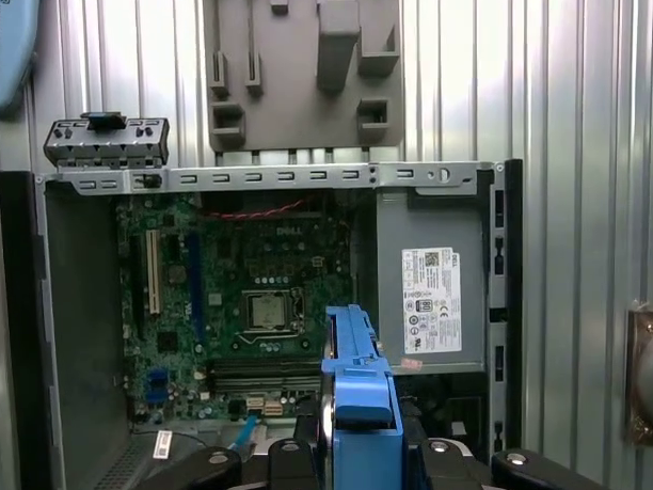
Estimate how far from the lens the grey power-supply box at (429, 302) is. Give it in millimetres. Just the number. 309
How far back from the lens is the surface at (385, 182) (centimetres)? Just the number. 29.1
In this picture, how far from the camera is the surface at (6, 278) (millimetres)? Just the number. 285
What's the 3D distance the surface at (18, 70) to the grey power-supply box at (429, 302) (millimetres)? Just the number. 448
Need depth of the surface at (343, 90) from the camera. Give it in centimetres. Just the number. 45.3
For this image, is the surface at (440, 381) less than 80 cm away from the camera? yes
